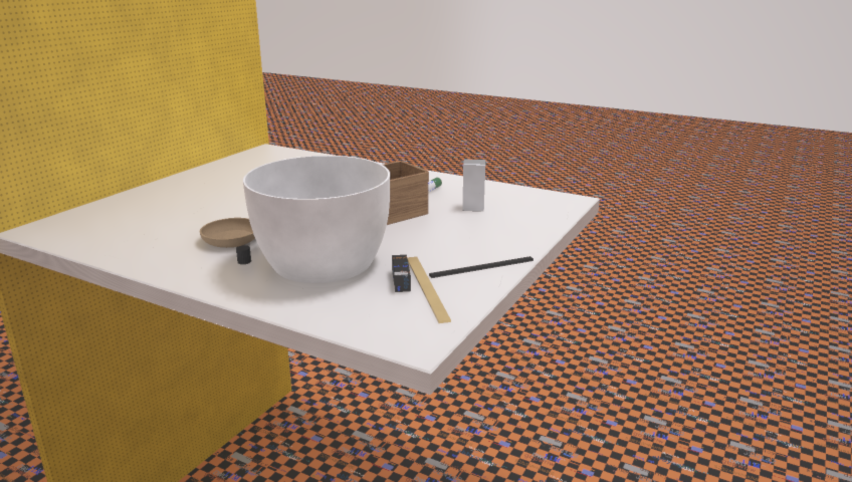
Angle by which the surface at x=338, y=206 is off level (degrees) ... 89
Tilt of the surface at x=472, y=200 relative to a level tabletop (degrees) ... 90
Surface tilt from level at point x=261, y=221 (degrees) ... 85
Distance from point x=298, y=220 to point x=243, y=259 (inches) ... 6
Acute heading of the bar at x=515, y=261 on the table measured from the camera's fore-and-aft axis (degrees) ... 69
